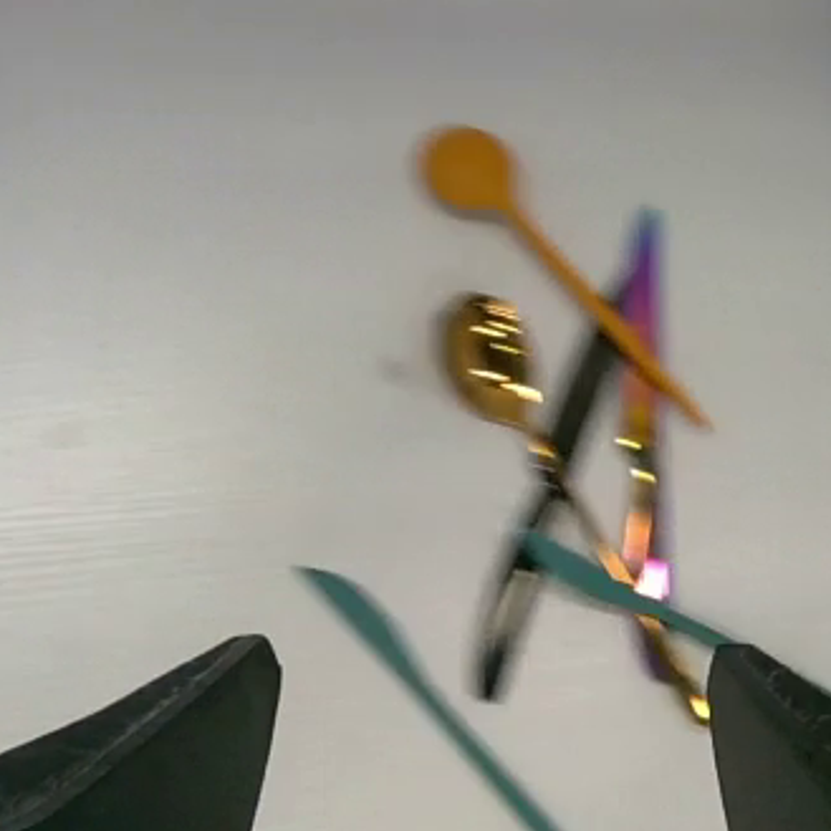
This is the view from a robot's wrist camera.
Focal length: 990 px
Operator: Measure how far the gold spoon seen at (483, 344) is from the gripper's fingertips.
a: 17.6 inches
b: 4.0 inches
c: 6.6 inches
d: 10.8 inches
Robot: d
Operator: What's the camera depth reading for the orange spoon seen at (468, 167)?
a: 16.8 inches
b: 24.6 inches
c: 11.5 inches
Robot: a
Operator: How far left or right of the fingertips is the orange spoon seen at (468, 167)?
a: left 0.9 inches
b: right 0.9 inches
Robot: a
